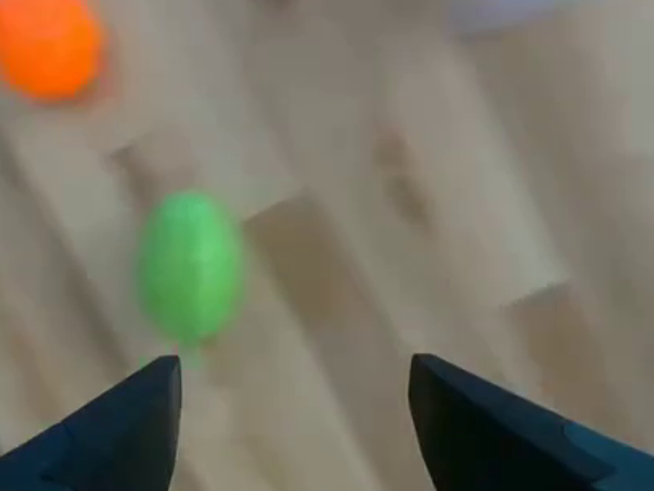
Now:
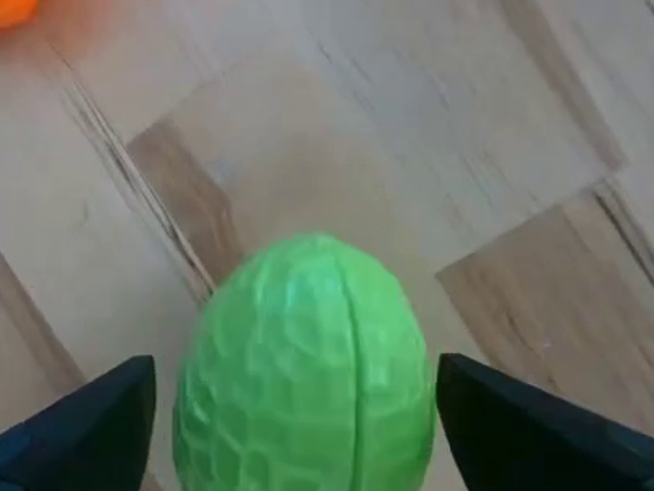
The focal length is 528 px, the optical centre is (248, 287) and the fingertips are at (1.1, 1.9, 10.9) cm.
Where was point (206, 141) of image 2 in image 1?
[153, 154]
